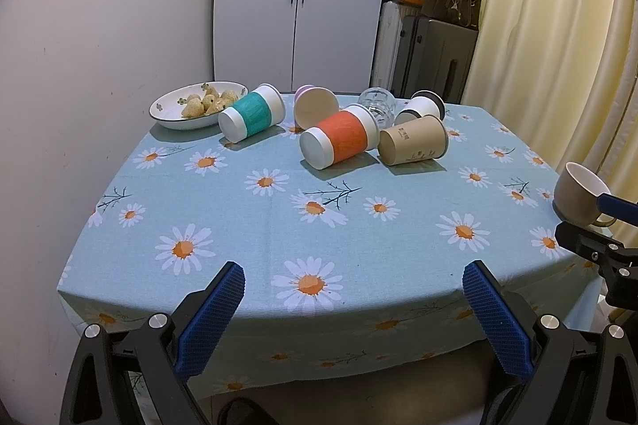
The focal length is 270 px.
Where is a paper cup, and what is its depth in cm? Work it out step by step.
Pixel: (421, 138)
Edge pixels: (378, 145), (447, 134)
Apparent size = sqrt((447 - 378)^2 + (145 - 134)^2) = 70 px
Actual size: about 10.3 cm
Distance = focal length * actual size / apparent size = 270 * 10.3 / 70 = 39.7 cm
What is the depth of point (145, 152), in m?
0.35
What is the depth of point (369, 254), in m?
0.26
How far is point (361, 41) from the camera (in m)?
1.54
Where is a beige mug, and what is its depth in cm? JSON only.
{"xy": [577, 190], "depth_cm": 30.6}
